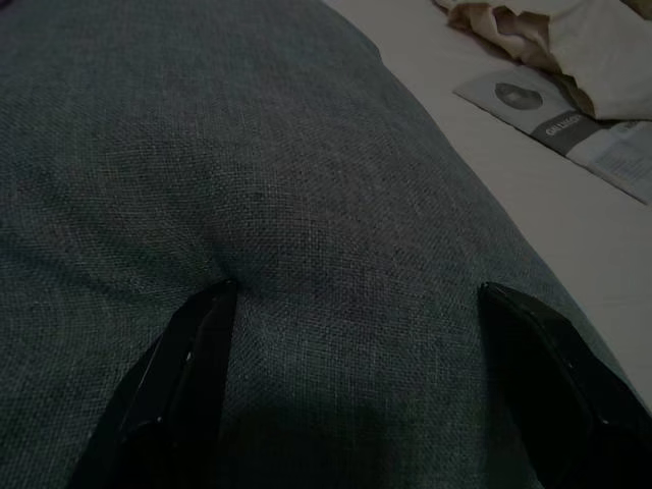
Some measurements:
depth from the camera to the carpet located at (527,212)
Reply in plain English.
The camera can't see the carpet from here.
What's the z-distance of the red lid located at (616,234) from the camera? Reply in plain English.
I can't answer that: there isn't a red lid in the photo.
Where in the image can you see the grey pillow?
(255,183)
